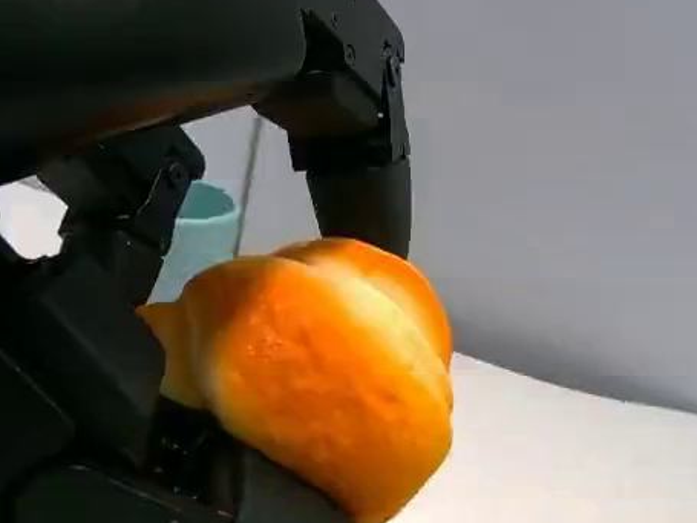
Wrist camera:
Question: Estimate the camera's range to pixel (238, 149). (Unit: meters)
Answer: The depth is 0.450 m.

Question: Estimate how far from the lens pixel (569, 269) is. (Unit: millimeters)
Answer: That's 409 mm.

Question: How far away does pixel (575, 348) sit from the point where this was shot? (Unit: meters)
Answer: 0.426 m from the camera.

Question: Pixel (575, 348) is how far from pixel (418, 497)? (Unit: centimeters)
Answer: Looks like 19.2 cm.

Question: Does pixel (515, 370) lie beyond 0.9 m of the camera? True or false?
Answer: False.

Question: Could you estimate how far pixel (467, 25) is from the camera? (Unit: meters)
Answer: 0.372 m, roughly.

